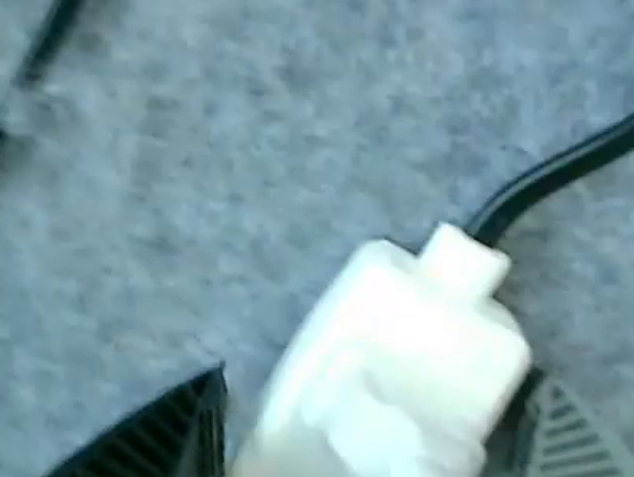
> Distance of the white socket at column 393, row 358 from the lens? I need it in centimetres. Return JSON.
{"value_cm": 11.2}
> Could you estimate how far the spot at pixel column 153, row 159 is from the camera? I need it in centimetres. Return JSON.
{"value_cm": 12.8}
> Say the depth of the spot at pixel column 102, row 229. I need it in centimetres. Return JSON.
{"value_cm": 13.5}
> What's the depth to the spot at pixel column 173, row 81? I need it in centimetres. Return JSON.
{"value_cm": 12.3}
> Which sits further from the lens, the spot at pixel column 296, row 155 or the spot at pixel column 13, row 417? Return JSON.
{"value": "spot at pixel column 13, row 417"}
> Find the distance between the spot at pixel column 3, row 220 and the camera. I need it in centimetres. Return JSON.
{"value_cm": 14.0}
